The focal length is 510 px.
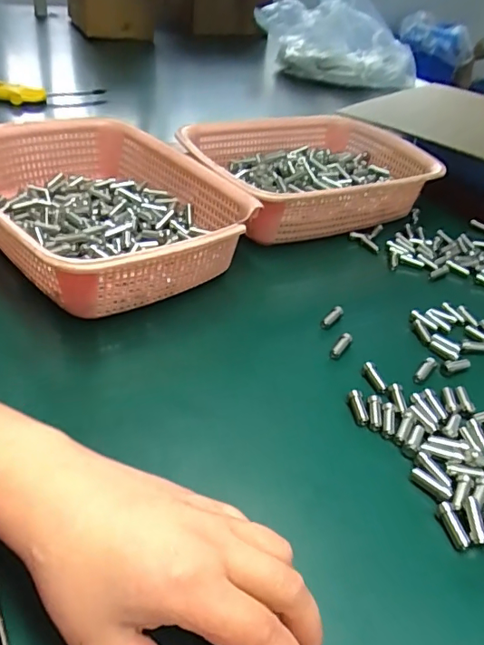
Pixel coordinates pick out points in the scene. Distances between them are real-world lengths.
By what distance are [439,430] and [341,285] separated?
0.630 ft

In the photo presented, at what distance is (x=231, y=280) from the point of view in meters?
0.50

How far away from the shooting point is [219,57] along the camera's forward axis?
1.23 meters

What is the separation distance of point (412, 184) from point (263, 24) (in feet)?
2.70

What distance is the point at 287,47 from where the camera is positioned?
3.879 ft

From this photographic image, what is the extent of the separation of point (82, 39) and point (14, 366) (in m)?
1.18

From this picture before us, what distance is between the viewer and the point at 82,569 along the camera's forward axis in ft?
0.67

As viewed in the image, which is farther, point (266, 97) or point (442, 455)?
point (266, 97)

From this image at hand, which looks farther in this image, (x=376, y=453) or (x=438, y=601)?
(x=376, y=453)

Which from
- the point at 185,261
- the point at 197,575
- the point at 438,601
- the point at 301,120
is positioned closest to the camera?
the point at 197,575

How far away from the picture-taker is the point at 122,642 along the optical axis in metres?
0.20

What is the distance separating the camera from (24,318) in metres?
0.43

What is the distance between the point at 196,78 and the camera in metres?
1.16

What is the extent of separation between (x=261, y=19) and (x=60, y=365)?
107.8cm

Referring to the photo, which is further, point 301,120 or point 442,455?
point 301,120

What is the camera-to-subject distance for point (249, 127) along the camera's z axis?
665 millimetres

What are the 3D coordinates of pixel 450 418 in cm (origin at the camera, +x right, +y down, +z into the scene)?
(15.5, 7.2, 37.7)

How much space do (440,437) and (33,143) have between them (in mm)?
506

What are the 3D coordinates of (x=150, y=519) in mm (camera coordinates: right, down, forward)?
(-40, 86, 220)

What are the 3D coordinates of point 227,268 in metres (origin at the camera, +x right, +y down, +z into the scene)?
(-0.014, -0.053, 0.499)

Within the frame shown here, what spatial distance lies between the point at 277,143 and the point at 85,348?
425mm

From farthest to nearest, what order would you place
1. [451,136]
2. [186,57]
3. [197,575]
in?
[186,57] → [451,136] → [197,575]

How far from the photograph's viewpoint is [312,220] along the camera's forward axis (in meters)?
0.55
